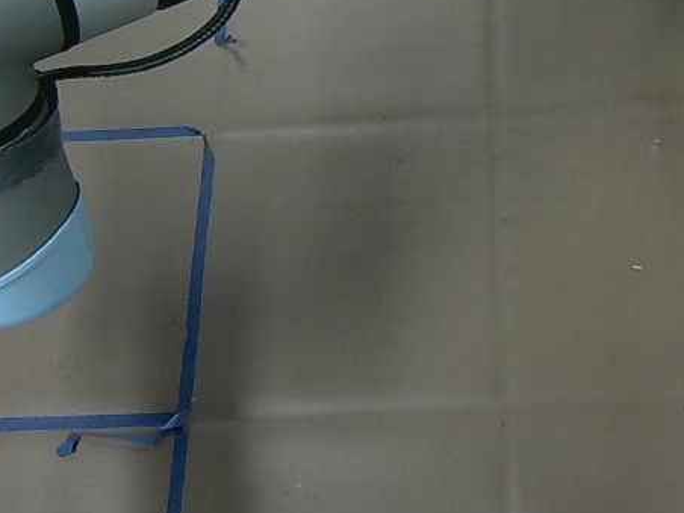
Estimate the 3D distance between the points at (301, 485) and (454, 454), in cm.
11.4
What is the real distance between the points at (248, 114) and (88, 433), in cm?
28.1
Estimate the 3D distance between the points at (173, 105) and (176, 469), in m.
0.303
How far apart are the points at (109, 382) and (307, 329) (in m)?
0.155
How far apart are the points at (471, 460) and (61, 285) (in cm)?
37.2
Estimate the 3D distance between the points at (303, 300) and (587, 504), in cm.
26.5
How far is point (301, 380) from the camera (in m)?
0.804
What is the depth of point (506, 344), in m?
0.806
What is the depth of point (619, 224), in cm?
84.5
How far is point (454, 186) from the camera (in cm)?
86.3
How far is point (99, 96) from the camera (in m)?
0.912
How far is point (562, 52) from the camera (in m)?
0.903
